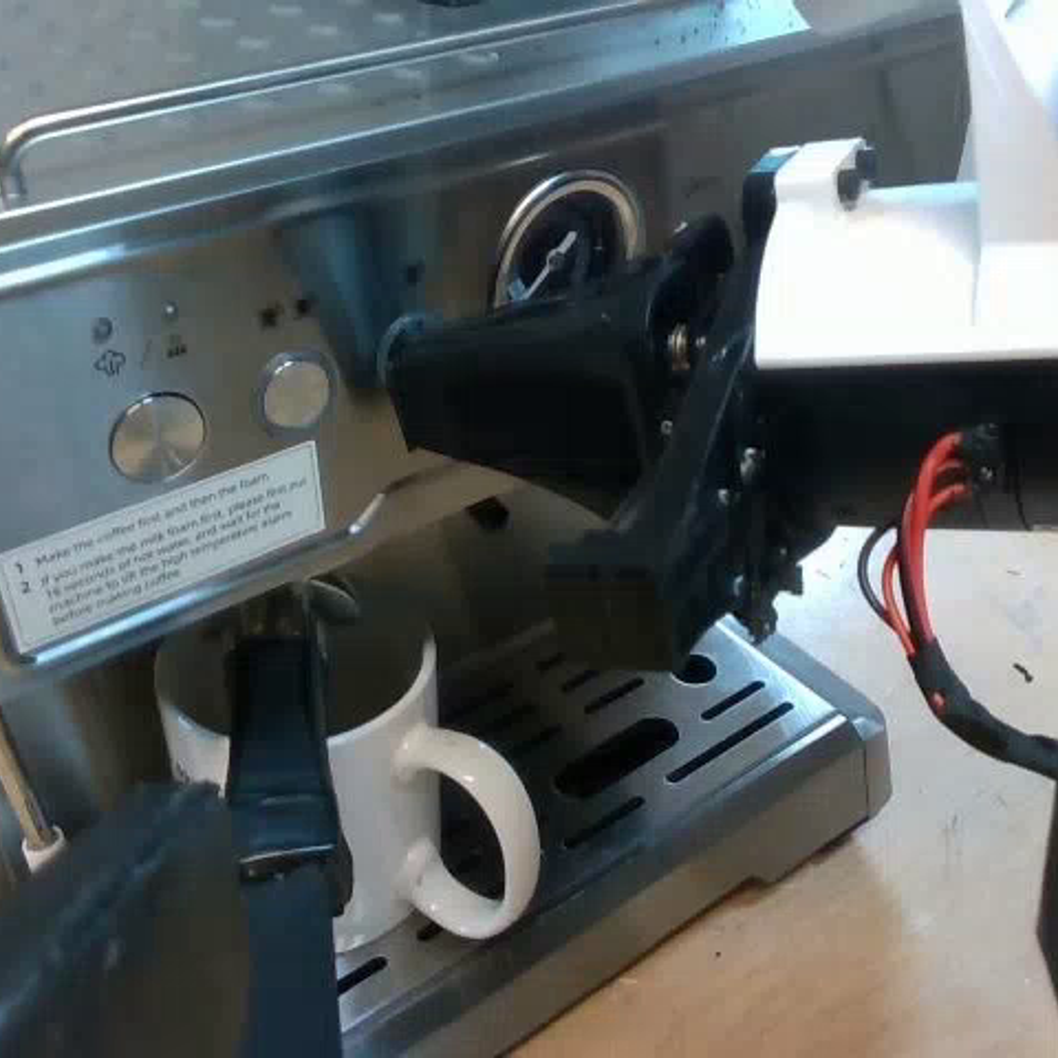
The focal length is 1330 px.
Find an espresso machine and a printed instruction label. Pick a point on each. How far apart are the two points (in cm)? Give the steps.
Espresso machine: at (146, 298), depth ≈ 24.6 cm
Printed instruction label: at (135, 556), depth ≈ 27.2 cm
Offset in the image plane ≈ 4.8 cm
Depth offset = 27.2 - 24.6 = 2.6 cm
Straight-line distance = sqrt(offset in the image plane^2 + depth offset^2) = sqrt(4.8^2 + 2.6^2) = 5.5 cm
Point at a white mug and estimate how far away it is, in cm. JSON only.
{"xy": [391, 748], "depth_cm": 38.1}
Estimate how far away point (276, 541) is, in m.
0.294
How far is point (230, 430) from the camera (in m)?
0.272
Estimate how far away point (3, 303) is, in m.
0.229
